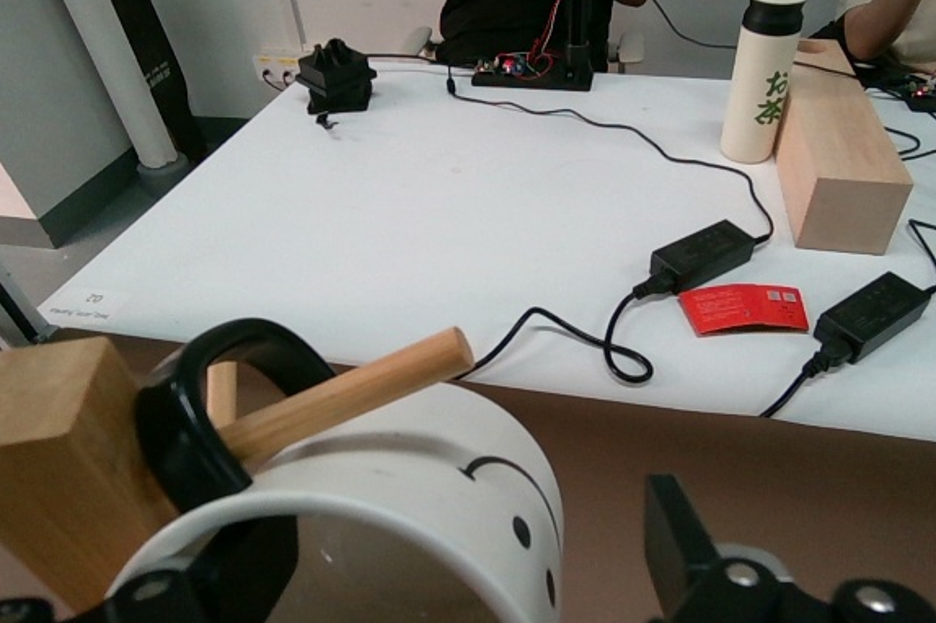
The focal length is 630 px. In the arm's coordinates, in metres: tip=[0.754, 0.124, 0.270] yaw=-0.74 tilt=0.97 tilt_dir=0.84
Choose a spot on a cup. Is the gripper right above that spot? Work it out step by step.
Cup: at (410, 477)
Spot straight below the gripper: (472, 493)
Error right in the image ≈ -0.010 m
Error up in the image ≈ -0.014 m, ignoring height (the point only appears above the landing spot because of the viewpoint)
Image right, in the arm's axes = (cos(yaw), sin(yaw)) = (cos(-0.74), sin(-0.74)) = (0.738, -0.674)
Image up, in the arm's axes = (-sin(yaw), cos(yaw)) = (0.674, 0.738)
Move = error right · image right + error up · image up = -0.010 · (0.738, -0.674) + (-0.014) · (0.674, 0.738) = (-0.017, -0.004) m
Goal = tip + move = (0.754, 0.124) + (-0.017, -0.004) = (0.737, 0.120) m
Length of the move = √((-0.017)² + (-0.004)²) = 0.017 m
Lined up (within 0.02 m)? 0.017 < 0.02, so yes
